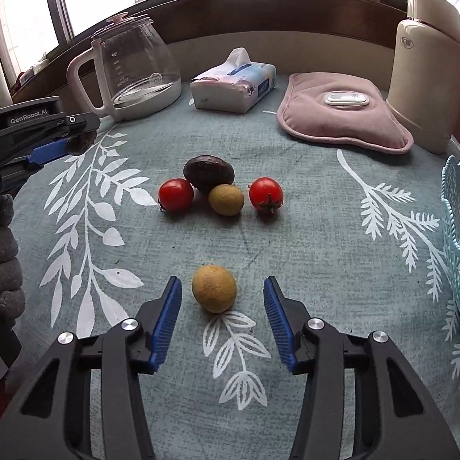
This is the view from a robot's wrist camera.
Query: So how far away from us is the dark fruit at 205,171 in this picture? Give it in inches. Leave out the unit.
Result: 6.7
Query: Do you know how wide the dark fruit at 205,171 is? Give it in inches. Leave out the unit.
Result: 1.4
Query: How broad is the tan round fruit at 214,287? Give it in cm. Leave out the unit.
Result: 2.6
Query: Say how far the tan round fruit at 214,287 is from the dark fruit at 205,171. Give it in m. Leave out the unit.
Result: 0.092
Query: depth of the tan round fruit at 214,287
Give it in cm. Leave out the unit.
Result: 12.1
